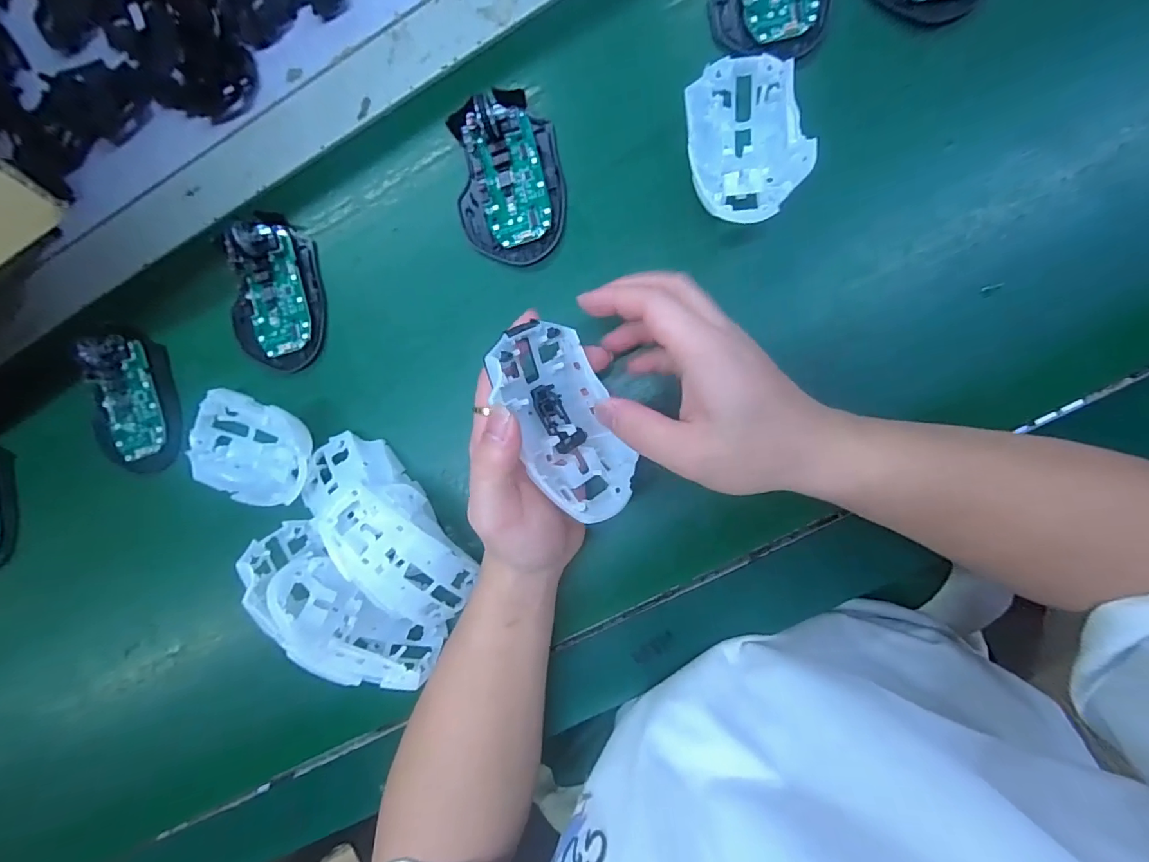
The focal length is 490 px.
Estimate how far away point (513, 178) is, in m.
0.330
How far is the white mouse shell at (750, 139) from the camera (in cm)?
30.7
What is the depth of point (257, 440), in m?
0.340
